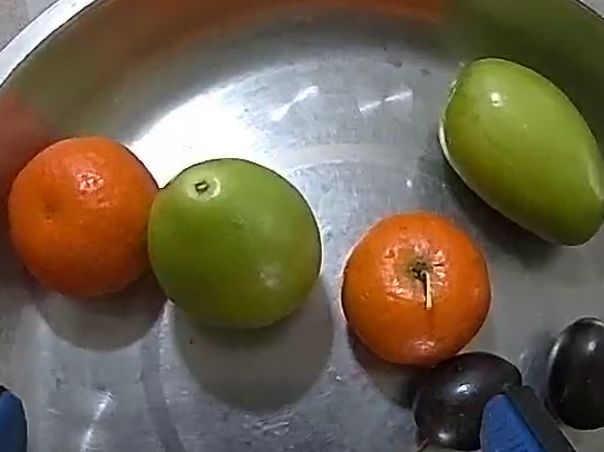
- To bring the tangerine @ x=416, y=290 to the steel bowl @ x=304, y=42, is the motion to the right or to the left in the image?
- Left.
- Is the gripper opening of 2 cm wide enough to fit around the tangerine?
- No.
- In image coordinates, must the steel bowl @ x=304, y=42 move up or down to reach the tangerine?
- Down.
